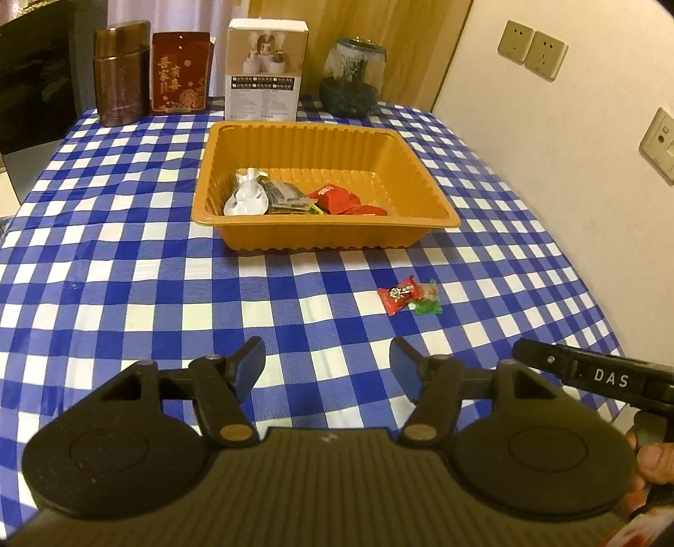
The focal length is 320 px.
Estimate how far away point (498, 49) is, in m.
0.492
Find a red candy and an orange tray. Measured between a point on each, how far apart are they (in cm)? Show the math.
Red candy: at (396, 297), depth ≈ 30.5 cm
Orange tray: at (375, 164), depth ≈ 45.7 cm
Gap in the image plane ≈ 18.6 cm
Depth gap = 45.7 − 30.5 = 15.2 cm
Total distance = √(gap in the image plane² + depth gap²) = √(18.6² + 15.2²) = 24.0 cm
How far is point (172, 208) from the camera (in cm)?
34.0
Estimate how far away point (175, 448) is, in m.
0.050
